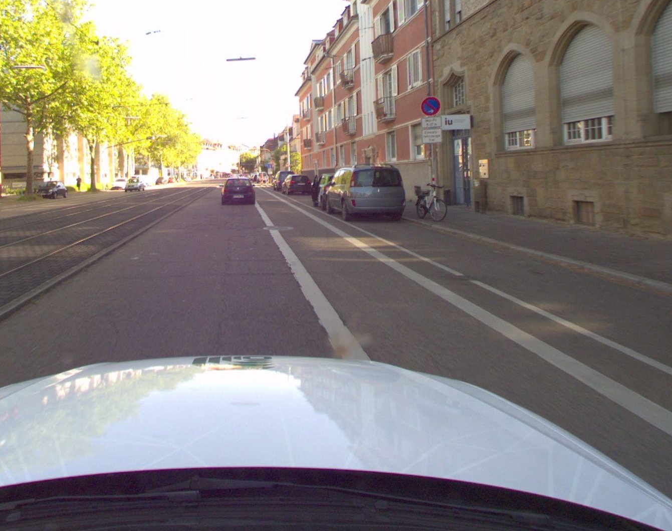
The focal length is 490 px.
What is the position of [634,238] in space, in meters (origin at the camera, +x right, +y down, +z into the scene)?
(5.57, -0.65, 11.03)

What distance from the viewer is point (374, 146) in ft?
93.5

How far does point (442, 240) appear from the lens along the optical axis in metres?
11.6

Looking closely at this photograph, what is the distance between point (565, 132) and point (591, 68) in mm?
1679

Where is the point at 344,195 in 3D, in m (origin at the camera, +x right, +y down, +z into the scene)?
(0.18, -2.13, 15.27)

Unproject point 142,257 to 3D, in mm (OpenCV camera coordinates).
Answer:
(-3556, -83, 8522)

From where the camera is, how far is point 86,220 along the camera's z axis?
47.8 ft

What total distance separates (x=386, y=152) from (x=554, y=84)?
44.7ft

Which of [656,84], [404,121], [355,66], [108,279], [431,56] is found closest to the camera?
[108,279]

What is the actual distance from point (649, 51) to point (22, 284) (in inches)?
475

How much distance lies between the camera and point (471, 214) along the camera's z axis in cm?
1662

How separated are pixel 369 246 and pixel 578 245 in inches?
149

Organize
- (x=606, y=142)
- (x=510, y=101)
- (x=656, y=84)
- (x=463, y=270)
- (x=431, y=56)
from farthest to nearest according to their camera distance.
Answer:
(x=431, y=56) → (x=510, y=101) → (x=606, y=142) → (x=656, y=84) → (x=463, y=270)

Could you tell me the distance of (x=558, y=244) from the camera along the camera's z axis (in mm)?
10671

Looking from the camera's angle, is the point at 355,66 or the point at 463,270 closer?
the point at 463,270

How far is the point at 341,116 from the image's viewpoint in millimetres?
37037

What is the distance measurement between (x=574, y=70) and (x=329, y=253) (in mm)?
8073

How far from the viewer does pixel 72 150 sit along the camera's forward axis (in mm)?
53888

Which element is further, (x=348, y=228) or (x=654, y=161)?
(x=348, y=228)

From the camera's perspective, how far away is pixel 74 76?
3034 cm

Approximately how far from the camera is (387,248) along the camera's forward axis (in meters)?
10.4

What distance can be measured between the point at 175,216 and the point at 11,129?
134 ft
